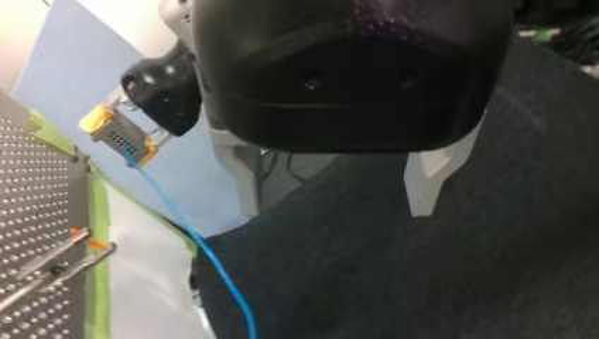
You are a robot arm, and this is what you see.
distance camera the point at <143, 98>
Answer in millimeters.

365 mm

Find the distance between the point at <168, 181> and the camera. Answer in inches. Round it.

40 in

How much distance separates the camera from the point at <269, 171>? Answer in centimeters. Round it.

133 cm

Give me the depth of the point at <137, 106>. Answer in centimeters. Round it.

37 cm

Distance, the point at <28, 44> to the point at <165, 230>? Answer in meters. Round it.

0.47 m

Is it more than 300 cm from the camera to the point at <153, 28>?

no

